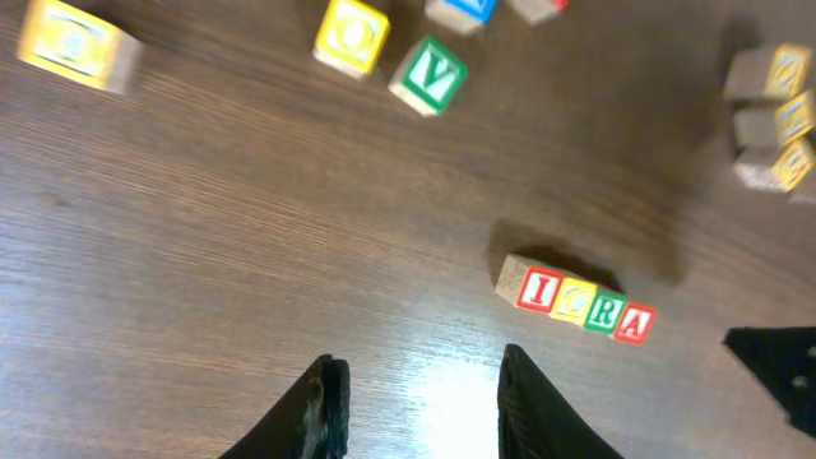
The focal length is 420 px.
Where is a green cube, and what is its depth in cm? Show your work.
Pixel: (429, 78)
Edges: (405, 60), (454, 94)
Apparent size = sqrt((454 - 405)^2 + (94 - 60)^2) = 60 px
Actual size ≈ 3.3 cm
Distance = focal length * actual size / apparent size = 420 * 3.3 / 60 = 23.1 cm
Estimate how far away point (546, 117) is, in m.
0.289
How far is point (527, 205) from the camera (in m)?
0.300
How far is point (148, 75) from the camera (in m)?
0.221
